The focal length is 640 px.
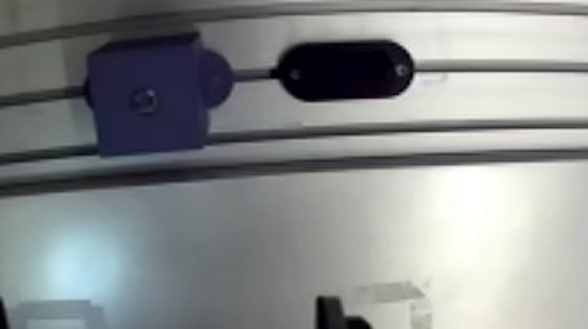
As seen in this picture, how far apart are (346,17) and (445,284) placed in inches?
9.81

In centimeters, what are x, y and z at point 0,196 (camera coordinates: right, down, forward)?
(-25.1, 2.3, 50.9)

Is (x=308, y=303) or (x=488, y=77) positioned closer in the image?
(x=488, y=77)

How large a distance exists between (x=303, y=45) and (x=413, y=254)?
0.202 metres

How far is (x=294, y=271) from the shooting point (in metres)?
0.545

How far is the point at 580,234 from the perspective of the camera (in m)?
0.547

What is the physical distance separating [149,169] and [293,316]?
0.181 meters

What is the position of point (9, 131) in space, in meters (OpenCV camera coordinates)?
(-0.239, -0.032, 0.502)

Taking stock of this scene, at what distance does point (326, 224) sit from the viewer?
1.750 feet

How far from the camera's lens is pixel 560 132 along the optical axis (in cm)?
53.0

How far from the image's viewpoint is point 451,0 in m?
0.496

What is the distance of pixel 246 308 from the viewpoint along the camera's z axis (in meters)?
0.553

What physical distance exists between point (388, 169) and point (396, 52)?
0.097 metres

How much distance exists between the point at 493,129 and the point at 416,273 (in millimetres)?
142

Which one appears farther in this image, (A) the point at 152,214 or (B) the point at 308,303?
(B) the point at 308,303

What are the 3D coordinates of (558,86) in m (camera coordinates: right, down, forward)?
(0.226, -0.071, 0.515)

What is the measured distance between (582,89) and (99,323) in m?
0.478

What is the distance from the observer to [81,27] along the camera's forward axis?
1.594 feet

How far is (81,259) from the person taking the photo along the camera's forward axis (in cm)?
52.9

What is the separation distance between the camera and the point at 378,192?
52.6 centimetres
